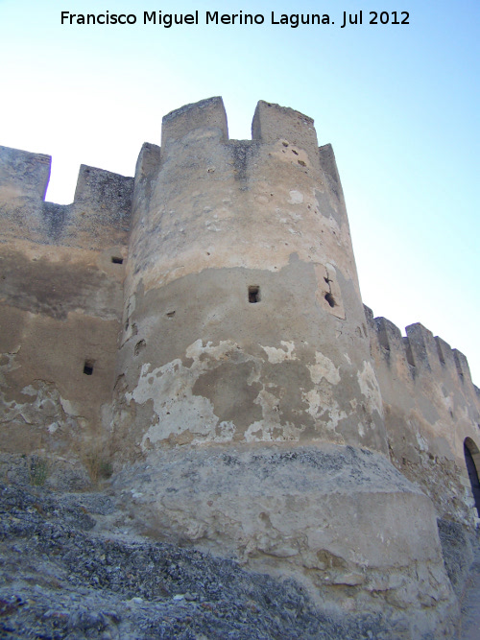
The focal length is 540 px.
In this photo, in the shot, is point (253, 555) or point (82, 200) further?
point (82, 200)

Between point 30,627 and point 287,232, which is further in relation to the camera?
point 287,232

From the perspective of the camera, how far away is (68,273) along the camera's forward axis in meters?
7.43

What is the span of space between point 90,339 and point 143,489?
2.60 metres

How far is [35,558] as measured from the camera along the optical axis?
3381mm

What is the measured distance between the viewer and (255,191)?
6832mm

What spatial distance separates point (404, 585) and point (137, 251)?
505cm

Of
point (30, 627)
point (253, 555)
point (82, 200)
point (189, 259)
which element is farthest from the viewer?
point (82, 200)

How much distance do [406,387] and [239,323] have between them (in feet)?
16.7

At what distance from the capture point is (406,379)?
9.87m

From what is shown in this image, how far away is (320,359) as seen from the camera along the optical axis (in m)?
5.78

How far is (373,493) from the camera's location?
4875mm

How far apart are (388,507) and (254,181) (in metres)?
4.20

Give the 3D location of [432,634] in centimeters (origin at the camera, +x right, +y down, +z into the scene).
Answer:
(167, 274, 467)

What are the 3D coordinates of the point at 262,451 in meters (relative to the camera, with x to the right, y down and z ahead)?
(0.21, 1.24, 5.07)

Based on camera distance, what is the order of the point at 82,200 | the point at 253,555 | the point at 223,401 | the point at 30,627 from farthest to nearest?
the point at 82,200
the point at 223,401
the point at 253,555
the point at 30,627

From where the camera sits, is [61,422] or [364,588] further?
[61,422]

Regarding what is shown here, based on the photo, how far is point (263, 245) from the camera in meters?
6.38

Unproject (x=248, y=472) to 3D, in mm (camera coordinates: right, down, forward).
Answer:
(74, 1385, 4875)

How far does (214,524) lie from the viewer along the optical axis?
15.0ft

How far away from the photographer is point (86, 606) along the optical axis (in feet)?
9.73

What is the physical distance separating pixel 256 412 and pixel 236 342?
80 centimetres

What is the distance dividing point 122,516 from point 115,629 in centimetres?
198
